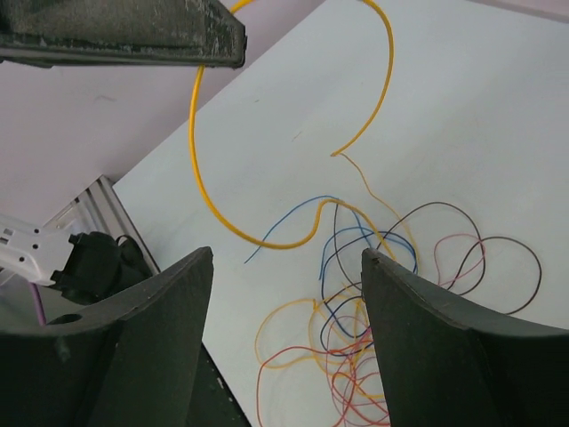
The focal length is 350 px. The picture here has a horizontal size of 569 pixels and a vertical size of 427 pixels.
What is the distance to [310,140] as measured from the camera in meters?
0.576

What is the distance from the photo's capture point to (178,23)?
0.351 ft

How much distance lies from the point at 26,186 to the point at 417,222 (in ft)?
2.333

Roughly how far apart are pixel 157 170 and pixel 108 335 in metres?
0.665

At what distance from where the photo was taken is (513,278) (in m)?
0.376

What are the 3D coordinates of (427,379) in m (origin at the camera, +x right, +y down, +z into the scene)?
(0.032, 0.037, 0.079)

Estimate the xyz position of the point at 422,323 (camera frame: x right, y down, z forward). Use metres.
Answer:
(0.032, 0.025, 0.081)

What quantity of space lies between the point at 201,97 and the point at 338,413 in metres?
0.654

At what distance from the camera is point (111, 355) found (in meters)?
0.065

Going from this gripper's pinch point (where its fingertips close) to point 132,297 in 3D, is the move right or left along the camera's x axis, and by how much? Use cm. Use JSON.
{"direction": "left", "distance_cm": 4.0}

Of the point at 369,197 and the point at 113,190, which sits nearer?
the point at 369,197

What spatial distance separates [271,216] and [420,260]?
223 millimetres

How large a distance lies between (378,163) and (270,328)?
27.7cm

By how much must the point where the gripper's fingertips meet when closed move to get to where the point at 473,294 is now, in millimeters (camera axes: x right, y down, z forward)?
(207, 70, 234)

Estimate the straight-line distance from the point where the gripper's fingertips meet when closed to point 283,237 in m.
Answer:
0.358

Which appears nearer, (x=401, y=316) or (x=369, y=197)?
(x=401, y=316)

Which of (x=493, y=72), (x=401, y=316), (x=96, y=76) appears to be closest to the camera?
(x=401, y=316)

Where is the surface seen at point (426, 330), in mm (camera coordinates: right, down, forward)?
(31, 26, 79)

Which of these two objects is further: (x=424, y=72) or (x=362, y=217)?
(x=424, y=72)

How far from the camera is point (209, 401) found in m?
0.429

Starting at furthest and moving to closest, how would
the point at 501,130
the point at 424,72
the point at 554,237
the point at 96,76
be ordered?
the point at 96,76, the point at 424,72, the point at 501,130, the point at 554,237

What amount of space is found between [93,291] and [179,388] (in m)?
0.393

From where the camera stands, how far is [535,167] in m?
0.424

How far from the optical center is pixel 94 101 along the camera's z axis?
2.129 feet

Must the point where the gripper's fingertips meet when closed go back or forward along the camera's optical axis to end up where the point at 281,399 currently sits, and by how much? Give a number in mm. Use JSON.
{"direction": "forward", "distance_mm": 253}

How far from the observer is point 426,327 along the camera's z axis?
0.259ft

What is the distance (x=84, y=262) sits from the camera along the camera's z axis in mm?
429
